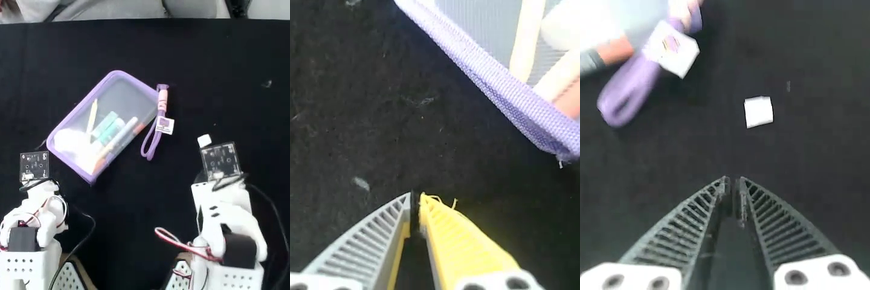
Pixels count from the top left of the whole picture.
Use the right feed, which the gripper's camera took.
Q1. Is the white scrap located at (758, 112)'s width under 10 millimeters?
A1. no

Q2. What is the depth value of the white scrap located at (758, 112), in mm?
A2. 220 millimeters

